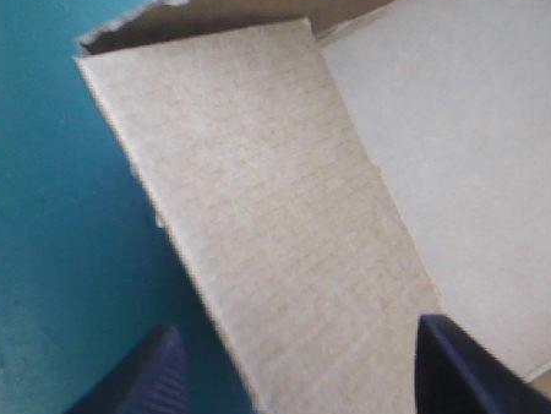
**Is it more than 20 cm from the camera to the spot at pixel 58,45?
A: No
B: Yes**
B

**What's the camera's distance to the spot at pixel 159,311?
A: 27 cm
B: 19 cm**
A

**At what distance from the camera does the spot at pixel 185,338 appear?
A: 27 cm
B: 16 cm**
A

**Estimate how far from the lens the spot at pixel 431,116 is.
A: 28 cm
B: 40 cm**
A

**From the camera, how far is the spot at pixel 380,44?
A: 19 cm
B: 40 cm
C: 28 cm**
C

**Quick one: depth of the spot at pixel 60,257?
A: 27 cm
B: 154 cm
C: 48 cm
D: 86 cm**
A

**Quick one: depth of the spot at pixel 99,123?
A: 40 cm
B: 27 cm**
B

